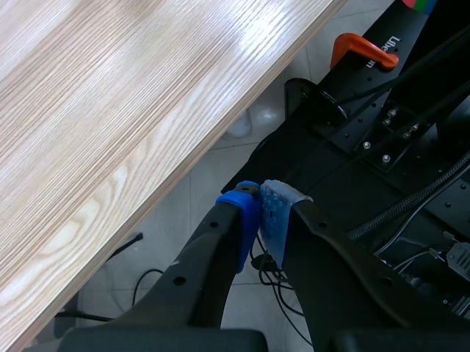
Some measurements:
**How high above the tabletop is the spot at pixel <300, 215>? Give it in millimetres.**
83

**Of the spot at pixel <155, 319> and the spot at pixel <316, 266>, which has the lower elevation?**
spot at pixel <316, 266>

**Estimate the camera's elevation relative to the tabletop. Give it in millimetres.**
176

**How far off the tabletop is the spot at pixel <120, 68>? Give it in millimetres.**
0

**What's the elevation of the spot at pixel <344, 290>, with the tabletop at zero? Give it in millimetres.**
96

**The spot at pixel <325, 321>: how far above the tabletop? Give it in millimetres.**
84

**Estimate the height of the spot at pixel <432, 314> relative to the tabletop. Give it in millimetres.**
107

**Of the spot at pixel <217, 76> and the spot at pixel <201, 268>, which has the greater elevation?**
spot at pixel <201, 268>

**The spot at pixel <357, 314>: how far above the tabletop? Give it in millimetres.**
99

